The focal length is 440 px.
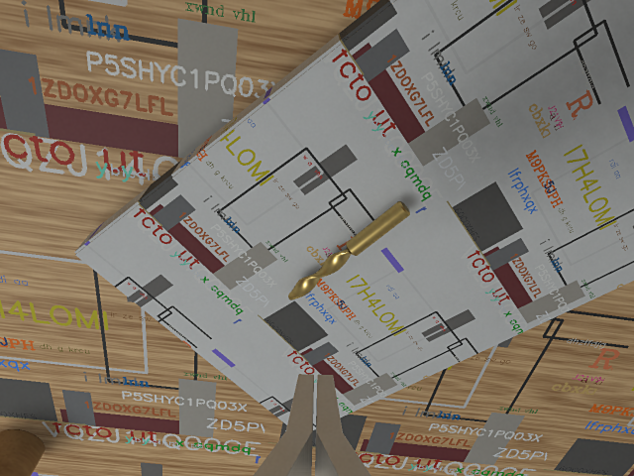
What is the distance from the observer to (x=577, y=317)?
0.757ft

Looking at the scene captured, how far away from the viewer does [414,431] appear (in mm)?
281

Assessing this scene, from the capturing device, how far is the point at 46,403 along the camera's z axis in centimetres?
26.7

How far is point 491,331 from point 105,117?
0.642 ft

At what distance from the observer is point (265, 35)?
160 mm

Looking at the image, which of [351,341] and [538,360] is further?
[538,360]

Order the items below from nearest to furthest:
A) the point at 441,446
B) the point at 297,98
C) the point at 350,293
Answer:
the point at 297,98 < the point at 350,293 < the point at 441,446

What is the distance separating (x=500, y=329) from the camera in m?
0.21

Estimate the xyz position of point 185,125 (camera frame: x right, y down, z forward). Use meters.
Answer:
(-0.053, -0.045, 0.178)

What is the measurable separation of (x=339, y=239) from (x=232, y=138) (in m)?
0.06

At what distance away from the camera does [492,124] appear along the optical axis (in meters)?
0.16

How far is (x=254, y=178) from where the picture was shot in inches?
6.74

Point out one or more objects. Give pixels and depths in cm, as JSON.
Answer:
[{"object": "book", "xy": [371, 135], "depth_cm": 16.2}]

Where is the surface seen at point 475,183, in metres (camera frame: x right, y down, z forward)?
(0.061, -0.021, 0.172)

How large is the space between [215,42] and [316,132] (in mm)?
49

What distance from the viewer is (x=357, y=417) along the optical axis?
274 mm

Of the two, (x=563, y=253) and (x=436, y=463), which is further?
(x=436, y=463)

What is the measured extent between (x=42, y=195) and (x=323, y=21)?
0.462 ft
